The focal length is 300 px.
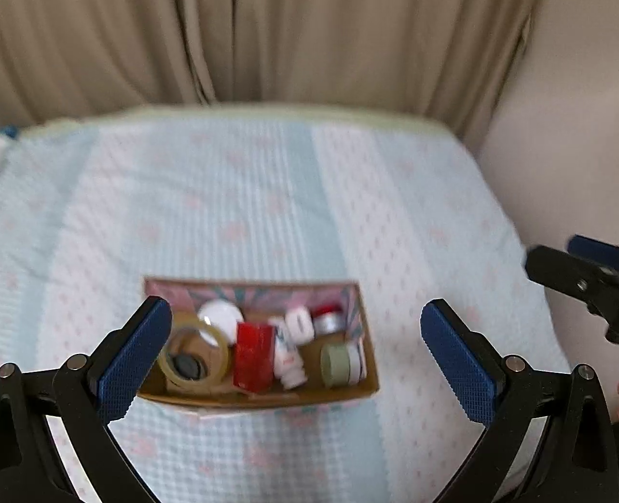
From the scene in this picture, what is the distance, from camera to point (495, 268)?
0.57 m

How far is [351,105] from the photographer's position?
792mm

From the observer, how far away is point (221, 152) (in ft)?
2.06

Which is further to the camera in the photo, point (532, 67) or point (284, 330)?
point (532, 67)

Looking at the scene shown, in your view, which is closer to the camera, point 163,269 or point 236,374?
point 236,374

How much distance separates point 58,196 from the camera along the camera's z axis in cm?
48.9

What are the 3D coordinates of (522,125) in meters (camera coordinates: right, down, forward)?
(0.678, -0.370, 0.690)

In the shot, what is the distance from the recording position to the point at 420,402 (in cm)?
40.3

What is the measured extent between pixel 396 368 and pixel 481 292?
9.86 inches

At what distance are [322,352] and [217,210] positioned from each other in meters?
0.32

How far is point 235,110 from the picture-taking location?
722 millimetres

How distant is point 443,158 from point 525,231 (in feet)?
1.19

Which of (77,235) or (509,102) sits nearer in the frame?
(77,235)

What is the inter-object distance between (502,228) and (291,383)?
2.048 feet

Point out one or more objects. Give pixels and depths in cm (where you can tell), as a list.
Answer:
- red box (254, 355): 35.5 cm
- plain wall (587, 138)
- shallow cardboard box (365, 384): 36.5 cm
- pale green jar (338, 362): 38.2 cm
- white round lid (223, 319): 39.3 cm
- white bottle (290, 355): 39.4 cm

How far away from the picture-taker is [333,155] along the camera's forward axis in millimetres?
676

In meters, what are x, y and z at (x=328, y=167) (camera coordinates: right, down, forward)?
(0.045, -0.189, 0.651)

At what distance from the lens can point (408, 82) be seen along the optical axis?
749mm
